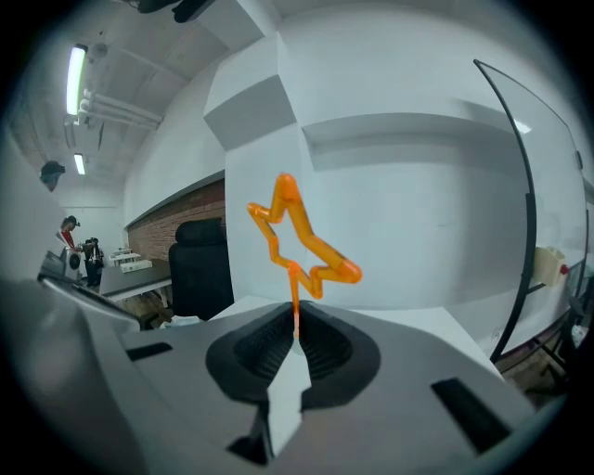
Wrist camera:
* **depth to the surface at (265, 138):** 0.52 m.
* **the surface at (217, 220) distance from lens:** 0.78 m.
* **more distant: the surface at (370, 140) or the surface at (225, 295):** The surface at (225, 295).
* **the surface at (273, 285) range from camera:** 0.55 m.
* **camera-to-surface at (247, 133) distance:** 0.52 m.
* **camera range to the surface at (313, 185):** 0.60 m.
